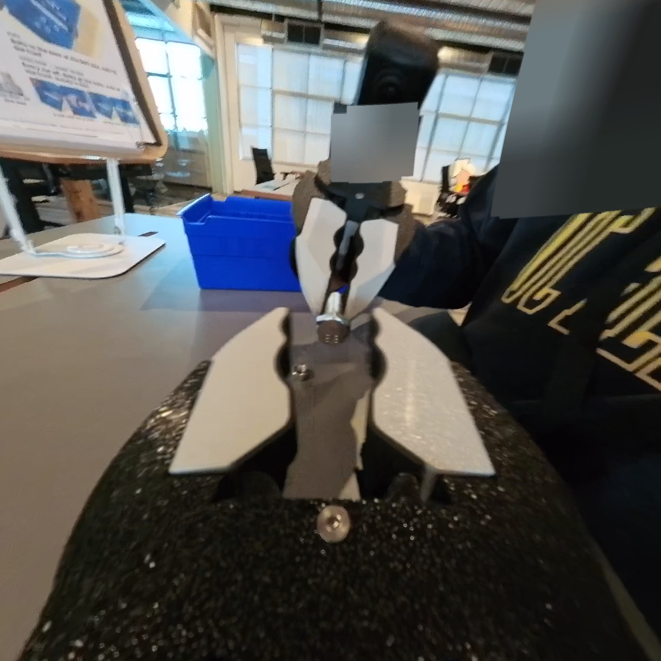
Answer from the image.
Compared with the point at (331, 314), is the point at (367, 338) closer to the camera? (Y/N)
Answer:
N.
Estimate the camera's range to the point at (82, 232).
Answer:
0.573m.
The point at (229, 498): less than 0.037m from camera? (Y/N)
Answer:
N.
Tell me the distance between the point at (229, 498) and the point at (82, 232).
Answer:
0.745m.
What is the depth value of the point at (622, 420)?
Answer:
0.136m.
Measured from the camera, is the point at (91, 273) farther than the point at (282, 652)? (Y/N)
Answer:
Y.
In three-dimensional space, how far apart are the point at (331, 314) and the point at (367, 338)?
Answer:
0.213m.
